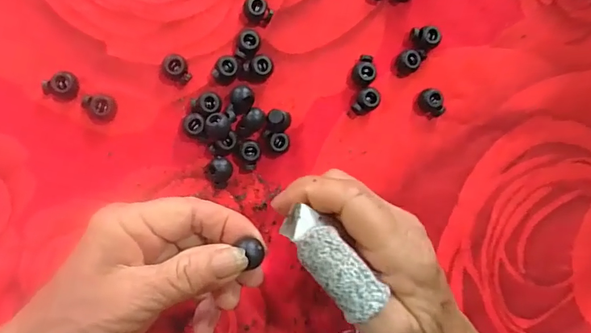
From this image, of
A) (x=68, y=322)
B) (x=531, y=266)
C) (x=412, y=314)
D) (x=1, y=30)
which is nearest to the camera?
(x=68, y=322)

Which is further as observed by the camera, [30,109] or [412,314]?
[30,109]

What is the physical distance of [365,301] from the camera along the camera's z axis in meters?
0.19

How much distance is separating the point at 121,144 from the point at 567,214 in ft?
1.02

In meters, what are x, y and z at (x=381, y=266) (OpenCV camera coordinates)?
(0.039, 0.046, 0.201)

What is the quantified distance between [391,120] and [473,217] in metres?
0.09

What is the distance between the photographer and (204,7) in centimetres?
26.4

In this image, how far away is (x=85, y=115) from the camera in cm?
24.8

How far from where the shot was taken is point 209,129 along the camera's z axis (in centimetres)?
25.4

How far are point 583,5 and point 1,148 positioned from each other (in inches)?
15.88

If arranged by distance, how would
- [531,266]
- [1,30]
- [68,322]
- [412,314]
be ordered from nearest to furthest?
[68,322] → [412,314] → [1,30] → [531,266]

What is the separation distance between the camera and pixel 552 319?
1.056 ft

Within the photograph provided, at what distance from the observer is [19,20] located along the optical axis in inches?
9.32

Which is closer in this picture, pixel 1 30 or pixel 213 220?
pixel 213 220

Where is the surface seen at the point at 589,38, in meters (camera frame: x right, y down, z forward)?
(0.210, -0.092, 0.325)

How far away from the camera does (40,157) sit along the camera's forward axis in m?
0.24

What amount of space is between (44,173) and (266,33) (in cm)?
16.3

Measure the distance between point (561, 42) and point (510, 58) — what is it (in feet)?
0.14

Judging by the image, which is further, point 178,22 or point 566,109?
point 566,109

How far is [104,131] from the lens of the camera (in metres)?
0.25

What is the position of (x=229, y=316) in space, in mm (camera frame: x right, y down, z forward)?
(-43, 96, 271)

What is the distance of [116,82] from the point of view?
25.3cm

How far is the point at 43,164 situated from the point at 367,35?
0.723ft
